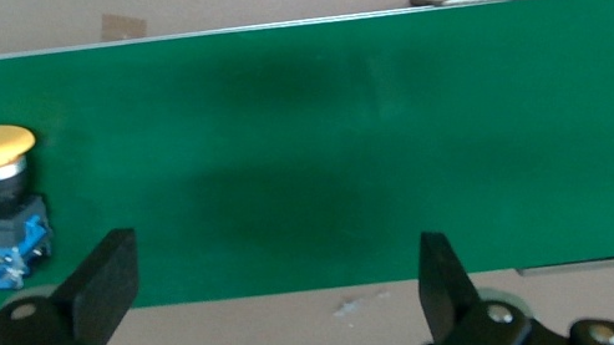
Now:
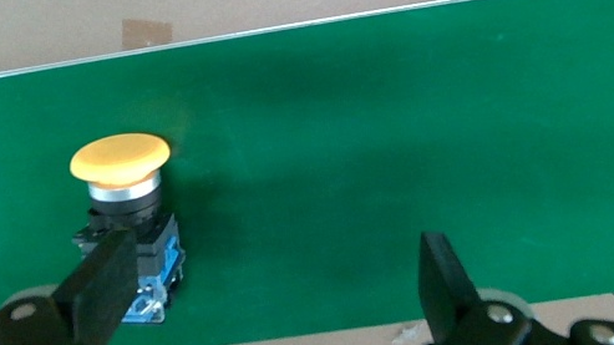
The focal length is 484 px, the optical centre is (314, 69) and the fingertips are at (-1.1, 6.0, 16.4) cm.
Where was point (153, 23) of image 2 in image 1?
[130, 18]
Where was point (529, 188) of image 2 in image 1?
[444, 178]
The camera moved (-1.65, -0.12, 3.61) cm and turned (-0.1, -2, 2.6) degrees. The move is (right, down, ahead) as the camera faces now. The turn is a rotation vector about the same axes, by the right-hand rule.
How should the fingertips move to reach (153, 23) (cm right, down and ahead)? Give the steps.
Match in image 1: (130, 18)
Lens distortion: small
Corrected for the turn = (130, 18) rotated by (0.1, 2, -2.6) degrees = (147, 26)
Shift in x = 147 − 153 = -6 px, too small to triangulate
Estimated depth ≈ 27.8 cm
Right of the camera = (x − centre x) × depth / focal length = (153 − 314) × 27.8 / 484 = -9.2 cm
Down from the camera = (y − centre y) × depth / focal length = (23 − 69) × 27.8 / 484 = -2.6 cm
Offset = (right, down, depth) − fingertips = (-9.2, -2.6, 27.8) − (-1.1, 6.0, 16.4) = (-8.1, -8.6, 11.4) cm
Would closing now pinch that exact spot? no
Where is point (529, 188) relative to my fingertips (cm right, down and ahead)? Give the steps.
Match in image 1: (444, 178)
Lens distortion: small
Corrected for the turn = (444, 178) rotated by (0.1, 2, -2.6) degrees = (467, 172)
Shift in x = 467 − 529 = -62 px
Pixels from centre = 467 − 314 = 153 px
Depth = (focal length × move right − pixels from centre × move ahead) / shift = (484 × (-1.65) − 153 × 3.61) / (-62) = (-798.6 − 552.33) / (-62) = -1350.93 / (-62) = 21.8 cm
Right of the camera = (x − centre x) × depth / focal length = (529 − 314) × 21.8 / 484 = 9.7 cm
Down from the camera = (y − centre y) × depth / focal length = (188 − 69) × 21.8 / 484 = 5.4 cm
Offset = (right, down, depth) − fingertips = (9.7, 5.4, 21.8) − (-1.1, 6.0, 16.4) = (10.8, -0.6, 5.4) cm
Would closing now pinch that exact spot? no
